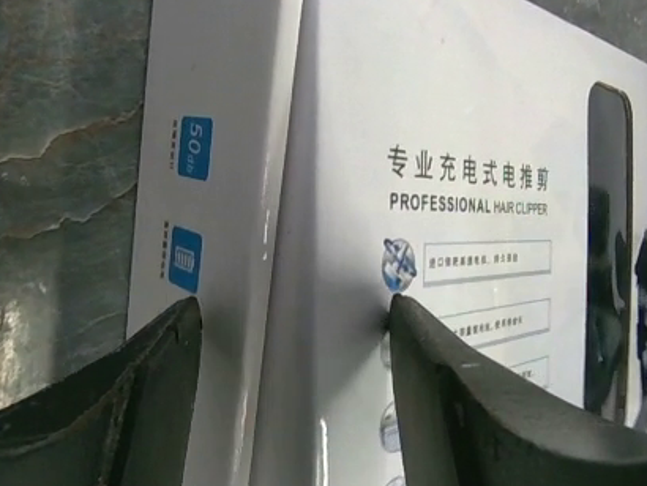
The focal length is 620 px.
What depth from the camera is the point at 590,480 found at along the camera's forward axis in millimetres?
47

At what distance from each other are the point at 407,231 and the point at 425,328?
0.044 meters

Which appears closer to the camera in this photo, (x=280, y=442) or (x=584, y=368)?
(x=280, y=442)

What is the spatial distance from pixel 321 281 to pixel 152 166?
0.067 m

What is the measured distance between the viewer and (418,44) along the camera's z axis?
159mm

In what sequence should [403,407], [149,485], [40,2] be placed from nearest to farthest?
1. [149,485]
2. [403,407]
3. [40,2]

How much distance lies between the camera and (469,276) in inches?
7.10

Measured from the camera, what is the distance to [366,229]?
14.8 cm

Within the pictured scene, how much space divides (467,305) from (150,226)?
0.094 meters

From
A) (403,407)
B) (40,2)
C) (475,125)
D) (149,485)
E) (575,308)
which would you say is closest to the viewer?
(149,485)

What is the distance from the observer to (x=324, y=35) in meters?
0.134

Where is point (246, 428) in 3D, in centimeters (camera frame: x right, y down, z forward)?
(-1.8, 4.3, 14.3)

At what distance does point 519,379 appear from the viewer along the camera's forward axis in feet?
0.315

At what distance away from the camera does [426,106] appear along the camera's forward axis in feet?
0.531

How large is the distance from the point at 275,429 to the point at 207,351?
2.5cm

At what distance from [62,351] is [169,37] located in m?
0.093

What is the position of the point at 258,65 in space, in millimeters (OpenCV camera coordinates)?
(-15, -39, 136)

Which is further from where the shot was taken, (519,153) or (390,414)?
(519,153)

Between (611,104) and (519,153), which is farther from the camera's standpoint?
(611,104)

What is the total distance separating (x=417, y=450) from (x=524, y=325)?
0.353ft

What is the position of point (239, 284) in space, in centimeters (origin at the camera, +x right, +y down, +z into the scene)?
(-1.9, 1.0, 14.1)

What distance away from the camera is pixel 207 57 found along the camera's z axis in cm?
15.2

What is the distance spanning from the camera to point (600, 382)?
255 mm
